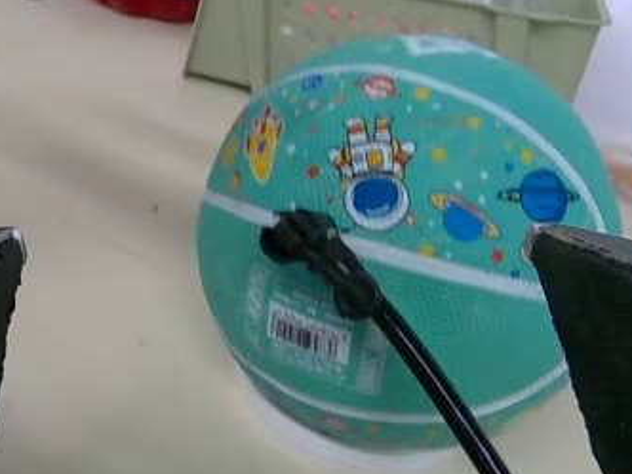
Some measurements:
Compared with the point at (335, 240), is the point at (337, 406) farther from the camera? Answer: Yes.
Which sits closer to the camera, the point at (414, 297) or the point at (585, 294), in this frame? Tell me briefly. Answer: Looks like the point at (585, 294).
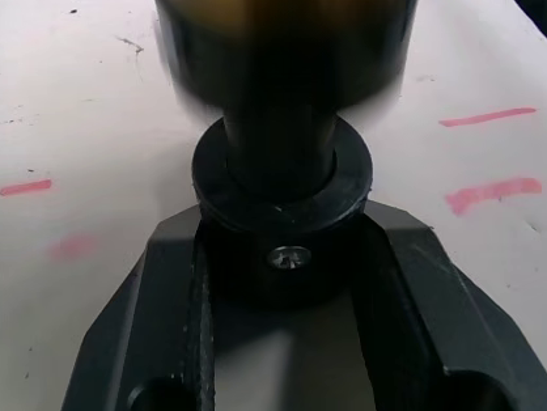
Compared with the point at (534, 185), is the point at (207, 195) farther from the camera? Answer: No.
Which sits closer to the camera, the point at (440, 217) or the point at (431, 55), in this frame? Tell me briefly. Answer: Looks like the point at (440, 217).
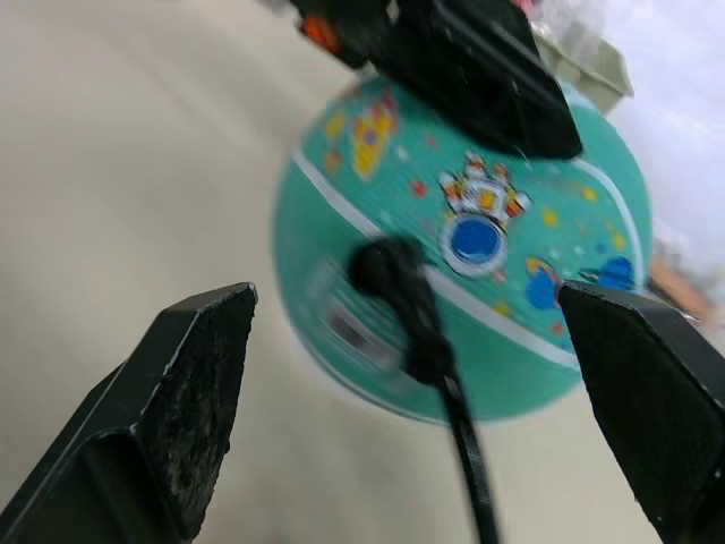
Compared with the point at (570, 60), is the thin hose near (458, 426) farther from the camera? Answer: No.
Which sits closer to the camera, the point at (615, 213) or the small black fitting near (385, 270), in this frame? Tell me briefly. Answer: Looks like the small black fitting near (385, 270).
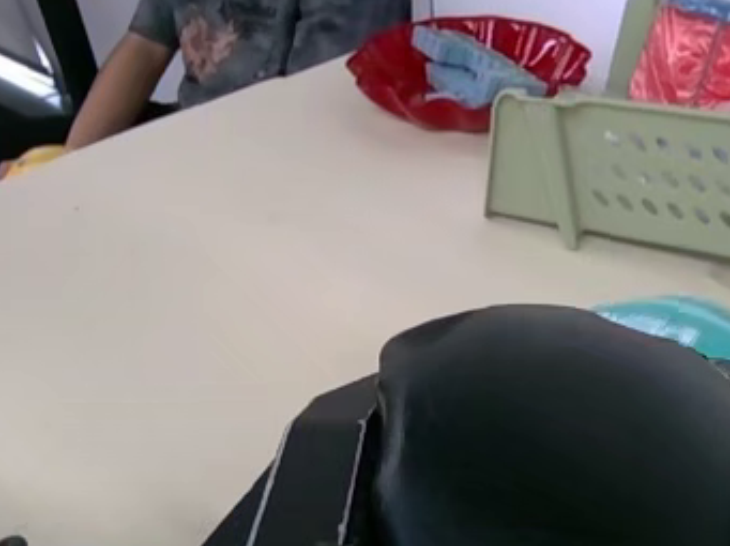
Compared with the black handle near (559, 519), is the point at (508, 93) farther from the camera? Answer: Yes.
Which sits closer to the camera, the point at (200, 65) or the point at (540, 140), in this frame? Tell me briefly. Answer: Looks like the point at (540, 140).
